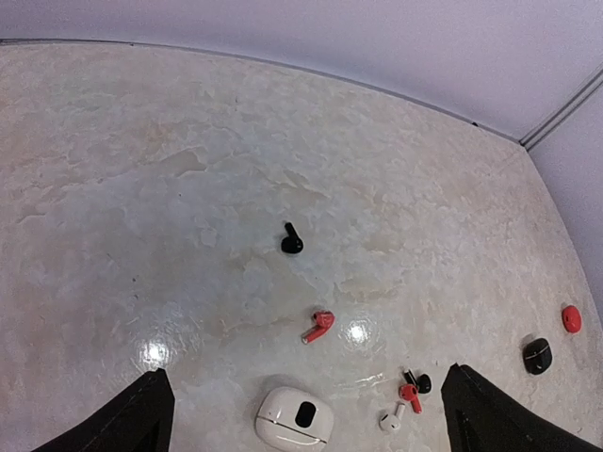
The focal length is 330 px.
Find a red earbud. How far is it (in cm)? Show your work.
Location: (323, 317)
Edges: (311, 341), (328, 310)
Apparent span = sqrt((328 - 311)**2 + (341 - 310)**2) = 35 px
Physical span ~ 2.8 cm
Distance from the camera = focal length * physical span / apparent span = 330 * 2.8 / 35 = 26.4 cm
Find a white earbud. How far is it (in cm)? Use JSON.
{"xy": [390, 423], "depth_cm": 23.5}
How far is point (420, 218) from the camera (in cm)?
38.0
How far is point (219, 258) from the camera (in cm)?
26.0
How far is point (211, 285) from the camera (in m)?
0.247
